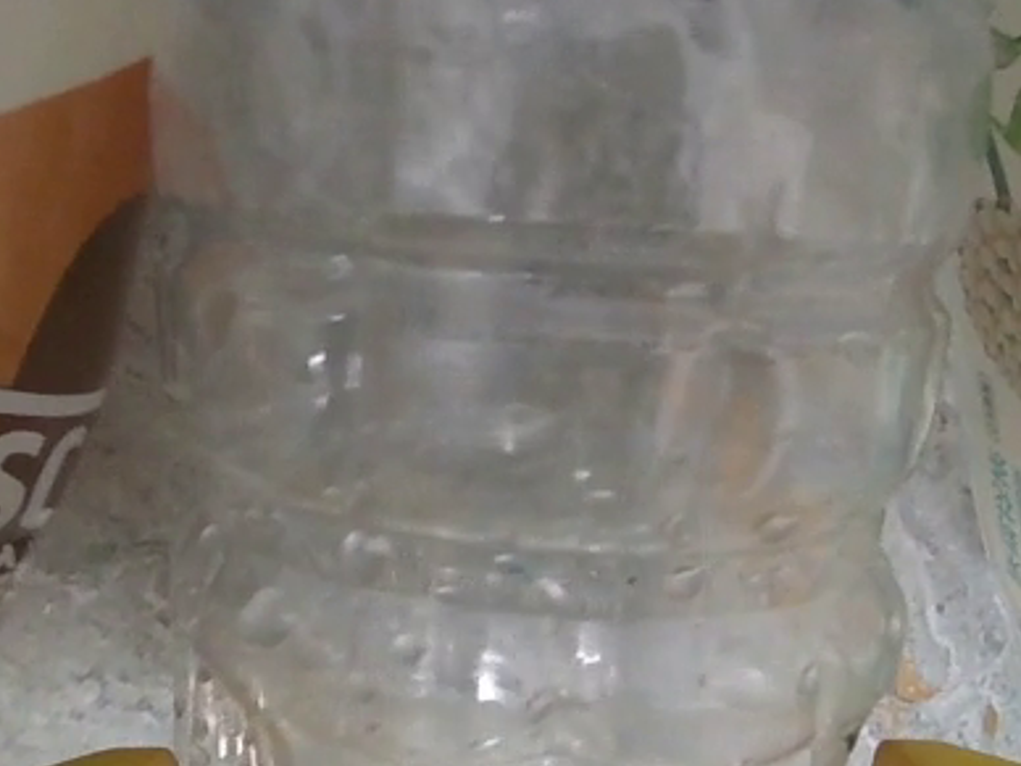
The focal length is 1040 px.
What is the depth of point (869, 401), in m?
0.14
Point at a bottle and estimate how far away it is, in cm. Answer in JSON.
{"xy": [567, 85], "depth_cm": 11.9}
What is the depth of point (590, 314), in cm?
12.2
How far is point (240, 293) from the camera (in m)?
0.12
